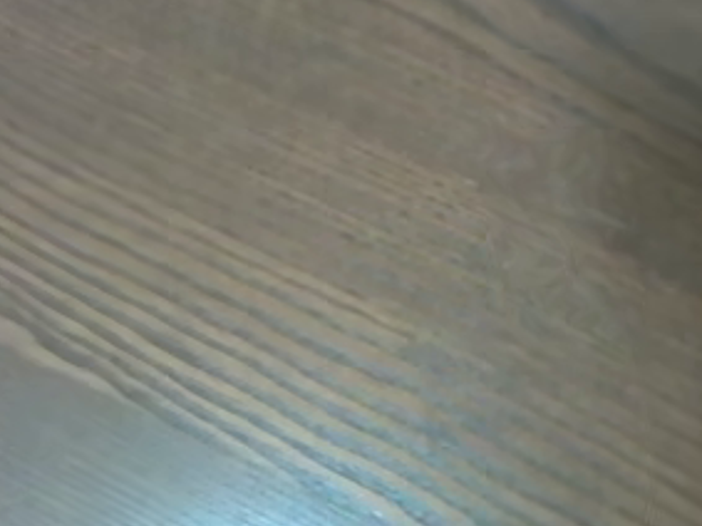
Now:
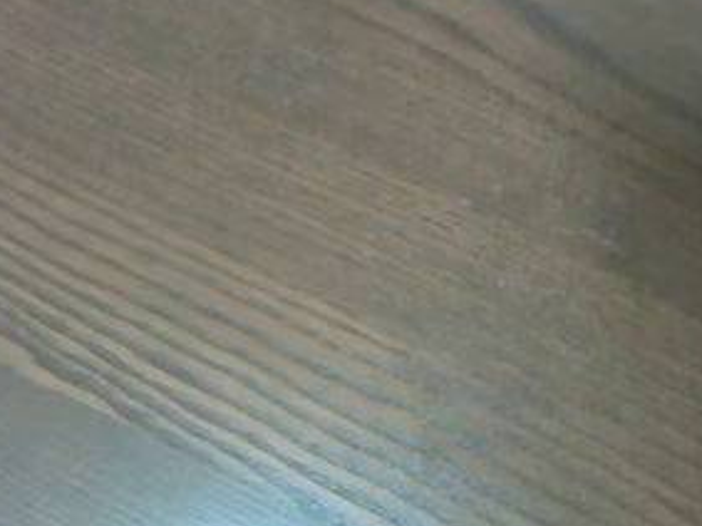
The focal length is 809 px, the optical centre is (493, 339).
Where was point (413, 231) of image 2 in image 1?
[417, 211]
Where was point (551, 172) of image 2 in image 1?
[557, 151]
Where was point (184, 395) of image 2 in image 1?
[187, 377]
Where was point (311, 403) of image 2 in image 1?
[315, 384]
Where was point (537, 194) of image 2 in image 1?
[542, 174]
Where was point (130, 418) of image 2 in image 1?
[133, 399]
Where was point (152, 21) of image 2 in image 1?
out of view
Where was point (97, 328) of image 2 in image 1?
[100, 309]
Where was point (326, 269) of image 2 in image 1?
[329, 249]
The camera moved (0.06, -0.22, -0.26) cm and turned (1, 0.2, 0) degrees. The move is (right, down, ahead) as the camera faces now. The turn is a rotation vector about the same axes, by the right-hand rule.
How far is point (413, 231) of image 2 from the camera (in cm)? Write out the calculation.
Match in image 1: (417, 211)
Lens distortion: small
Corrected for the turn = (417, 211) rotated by (-1, -0.2, 0) degrees = (414, 225)
Shift in y = 225 - 231 = -6 px, too small to triangulate
Depth by eye ~ 34.4 cm
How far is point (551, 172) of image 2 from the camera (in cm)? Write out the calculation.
Match in image 1: (557, 151)
Lens distortion: small
Corrected for the turn = (557, 151) rotated by (-1, -0.2, 0) degrees = (554, 166)
Shift in y = 166 - 172 = -6 px, too small to triangulate
Depth by eye ~ 34.8 cm
